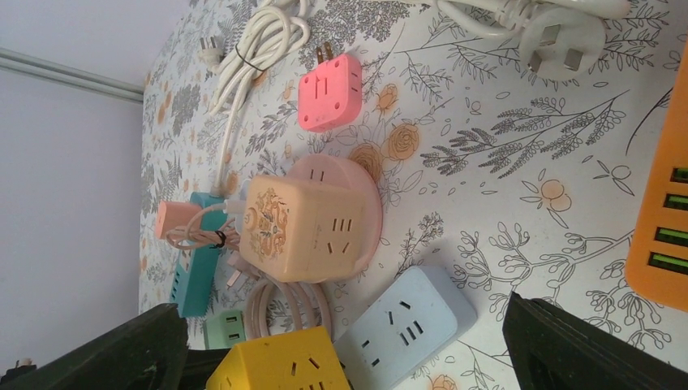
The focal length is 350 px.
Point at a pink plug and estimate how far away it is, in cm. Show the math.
Position in the image: (330, 95)
Edges: (329, 60), (329, 128)
Size in pixels = 128 − 60 = 68 px
Real size ≈ 5.7 cm
Distance = focal length × real size / size in pixels = 350 × 5.7 / 68 = 29.3 cm
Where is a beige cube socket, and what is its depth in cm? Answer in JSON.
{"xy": [302, 235], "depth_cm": 19.1}
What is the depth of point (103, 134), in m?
0.754
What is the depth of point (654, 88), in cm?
15.3
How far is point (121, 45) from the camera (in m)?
0.686
